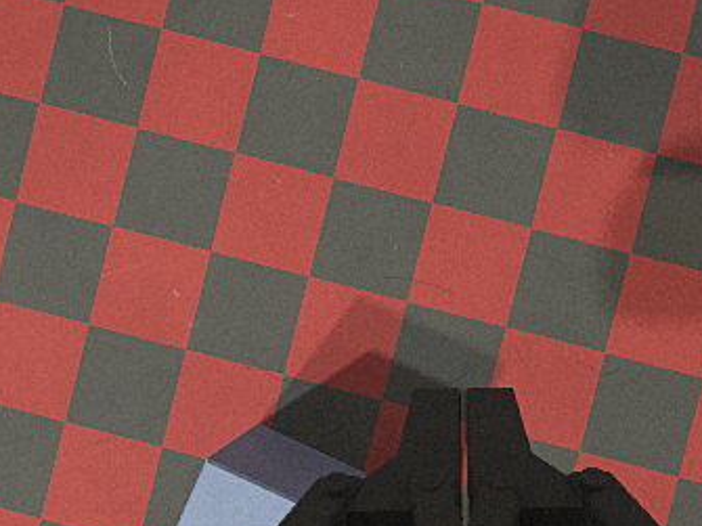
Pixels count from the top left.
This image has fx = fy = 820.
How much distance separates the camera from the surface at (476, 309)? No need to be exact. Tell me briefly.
246 millimetres, roughly.
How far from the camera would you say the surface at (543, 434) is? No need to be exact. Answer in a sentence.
The depth is 242 millimetres.
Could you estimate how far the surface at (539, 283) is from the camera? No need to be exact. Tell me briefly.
Roughly 243 millimetres from the viewpoint.
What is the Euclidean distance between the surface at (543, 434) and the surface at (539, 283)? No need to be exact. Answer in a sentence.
I get 46 millimetres.
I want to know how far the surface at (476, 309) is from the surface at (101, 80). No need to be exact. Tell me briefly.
133 millimetres
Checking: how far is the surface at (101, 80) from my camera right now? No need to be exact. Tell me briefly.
Approximately 265 millimetres.
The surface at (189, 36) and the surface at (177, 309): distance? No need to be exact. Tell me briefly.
~83 millimetres
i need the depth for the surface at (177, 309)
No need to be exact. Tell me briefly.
Somewhere near 261 millimetres.
